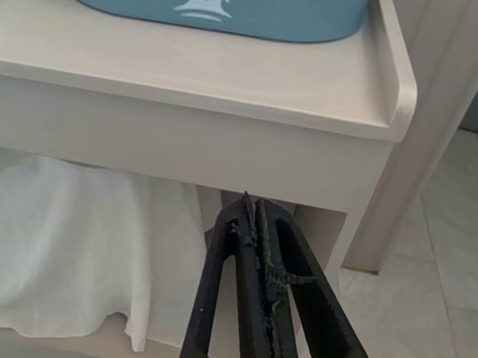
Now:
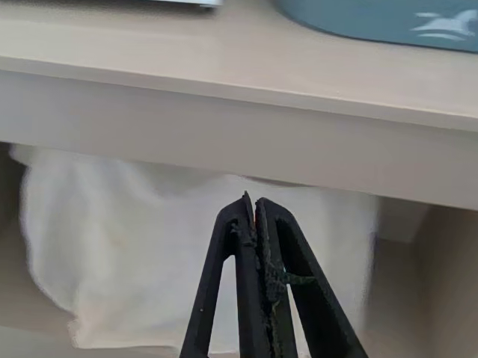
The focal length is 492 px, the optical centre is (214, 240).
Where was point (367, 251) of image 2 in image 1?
[201, 238]
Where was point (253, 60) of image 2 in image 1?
out of view
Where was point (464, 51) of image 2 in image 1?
[228, 32]
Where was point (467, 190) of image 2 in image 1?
[220, 171]
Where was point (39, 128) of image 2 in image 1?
out of view
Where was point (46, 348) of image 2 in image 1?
out of view
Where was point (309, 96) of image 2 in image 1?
[33, 67]
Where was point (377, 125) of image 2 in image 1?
[108, 99]
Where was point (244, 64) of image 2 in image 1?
out of view
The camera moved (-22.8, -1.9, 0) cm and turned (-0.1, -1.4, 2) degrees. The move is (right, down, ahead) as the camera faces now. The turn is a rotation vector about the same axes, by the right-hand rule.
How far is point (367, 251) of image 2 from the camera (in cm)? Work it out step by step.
Match in image 1: (201, 238)
Lens distortion: small
With the camera's turn undone = (201, 238) rotated by (0.1, 1.4, -2) degrees = (213, 237)
Shift in x = 213 - 367 = -154 px
Pixels from centre = 213 - 214 = -1 px
Depth = (focal length * move right - pixels from centre * move ahead) / shift = (492 * (-22.8) - (-1) * 0) / (-154) = (-11217.6 - 0) / (-154) = -11217.6 / (-154) = 72.8 cm
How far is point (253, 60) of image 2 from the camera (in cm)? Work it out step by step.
Match in image 1: out of view, so can't triangulate
Depth by eye ~ 45.3 cm
